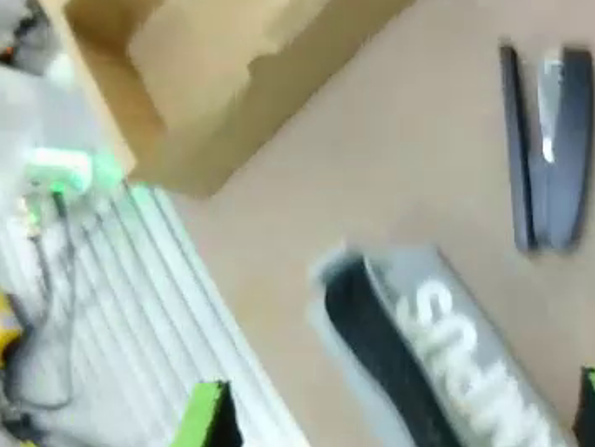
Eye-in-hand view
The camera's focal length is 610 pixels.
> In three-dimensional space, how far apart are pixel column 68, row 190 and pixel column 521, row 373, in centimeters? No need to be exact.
I'd say 59 cm.
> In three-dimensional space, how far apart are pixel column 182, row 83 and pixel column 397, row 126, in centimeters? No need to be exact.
I'd say 20 cm.
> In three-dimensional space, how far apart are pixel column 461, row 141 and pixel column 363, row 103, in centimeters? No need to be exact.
I'd say 8 cm.
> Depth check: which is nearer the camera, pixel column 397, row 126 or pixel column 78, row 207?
The nearer one is pixel column 397, row 126.
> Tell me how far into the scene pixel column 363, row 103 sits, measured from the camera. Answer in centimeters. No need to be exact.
The camera is 41 cm from pixel column 363, row 103.
